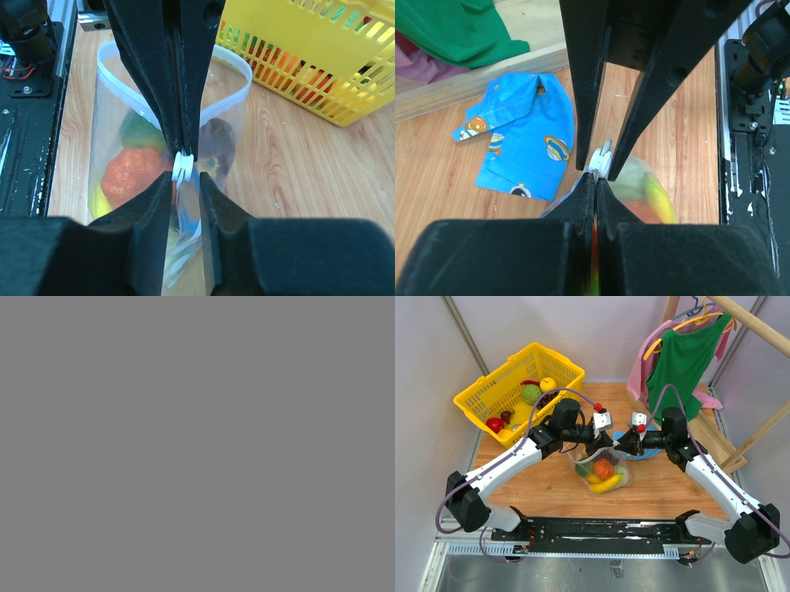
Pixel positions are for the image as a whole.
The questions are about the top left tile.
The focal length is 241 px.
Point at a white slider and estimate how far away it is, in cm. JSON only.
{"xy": [183, 166], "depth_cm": 12.8}
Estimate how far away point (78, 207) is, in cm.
35.5
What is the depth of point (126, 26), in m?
0.089
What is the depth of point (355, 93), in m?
0.386
